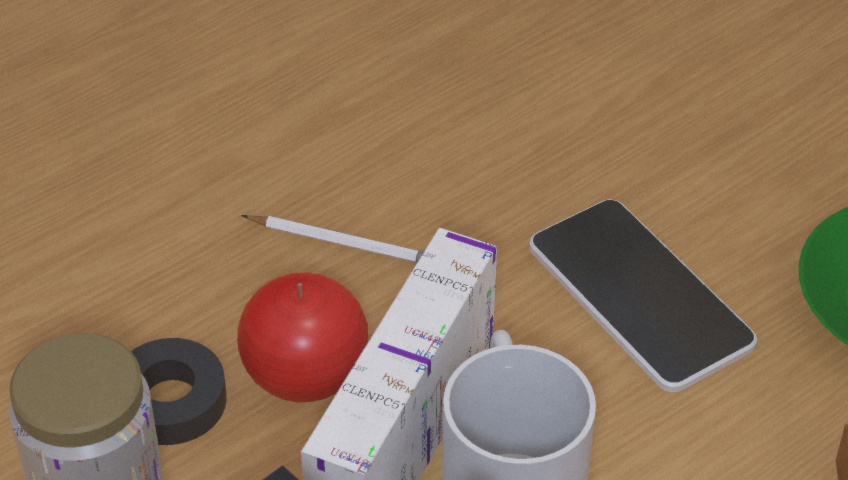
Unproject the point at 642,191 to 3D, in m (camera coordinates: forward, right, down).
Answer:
(1.244, 0.145, -0.032)

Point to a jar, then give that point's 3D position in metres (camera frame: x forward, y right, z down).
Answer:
(83,412), at (0.945, -0.172, 0.087)

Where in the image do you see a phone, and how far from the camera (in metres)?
(643, 295), 1.168 metres

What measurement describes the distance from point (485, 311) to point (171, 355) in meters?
0.190

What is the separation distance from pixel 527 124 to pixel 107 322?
1.061 ft

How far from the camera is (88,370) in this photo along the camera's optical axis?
3.164 feet

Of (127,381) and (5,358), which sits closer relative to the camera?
(127,381)

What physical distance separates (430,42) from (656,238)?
0.249 metres

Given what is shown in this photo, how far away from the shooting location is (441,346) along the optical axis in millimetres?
1035

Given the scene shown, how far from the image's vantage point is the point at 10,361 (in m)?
1.140

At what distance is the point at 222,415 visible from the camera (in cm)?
111.2

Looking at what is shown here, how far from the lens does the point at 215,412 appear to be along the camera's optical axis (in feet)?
3.610

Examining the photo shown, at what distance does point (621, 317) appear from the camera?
1155 millimetres

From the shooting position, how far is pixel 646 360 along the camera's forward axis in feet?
3.712

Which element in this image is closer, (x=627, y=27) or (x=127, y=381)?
(x=127, y=381)

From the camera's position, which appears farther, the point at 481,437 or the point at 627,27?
the point at 627,27

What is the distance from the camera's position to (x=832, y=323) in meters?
1.137

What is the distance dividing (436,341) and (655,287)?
0.200m

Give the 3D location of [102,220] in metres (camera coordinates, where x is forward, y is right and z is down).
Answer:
(1.223, -0.210, -0.013)
